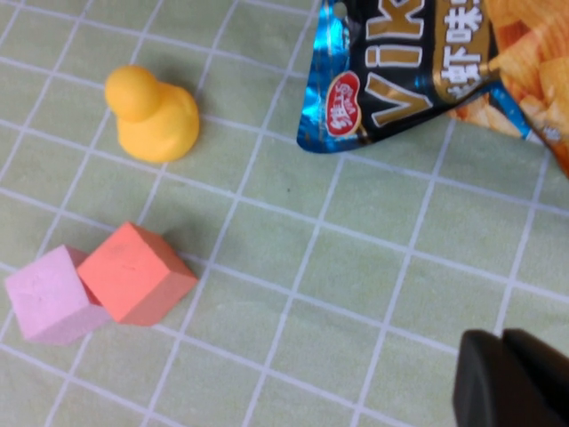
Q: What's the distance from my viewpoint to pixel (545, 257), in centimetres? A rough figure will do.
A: 26 centimetres
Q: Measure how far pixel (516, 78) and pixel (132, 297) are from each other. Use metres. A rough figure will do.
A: 0.19 metres
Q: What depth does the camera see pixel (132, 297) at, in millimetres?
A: 249 millimetres
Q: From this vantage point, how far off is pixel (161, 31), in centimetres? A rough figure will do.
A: 33 centimetres
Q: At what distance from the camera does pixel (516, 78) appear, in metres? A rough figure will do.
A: 0.23 metres
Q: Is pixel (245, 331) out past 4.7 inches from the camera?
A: Yes
